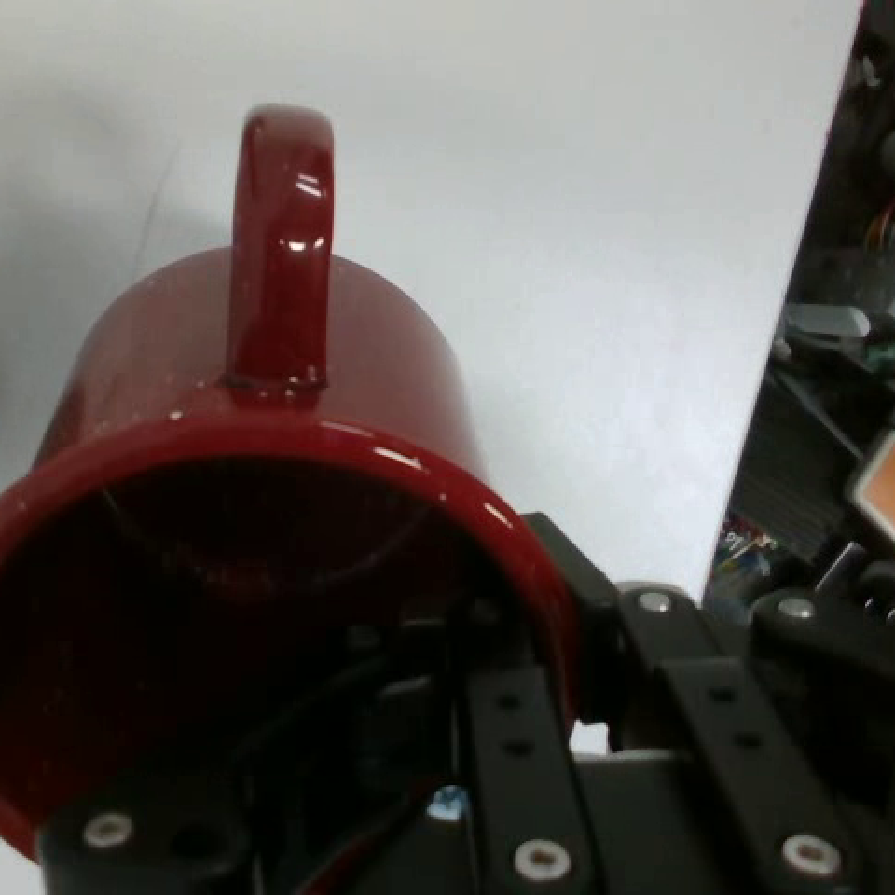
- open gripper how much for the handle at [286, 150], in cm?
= 1.2
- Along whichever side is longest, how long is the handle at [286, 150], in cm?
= 3.6
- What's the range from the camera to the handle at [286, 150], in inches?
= 5.4
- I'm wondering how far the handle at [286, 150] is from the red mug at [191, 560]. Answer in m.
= 0.118
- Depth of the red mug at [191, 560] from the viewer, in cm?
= 23.7
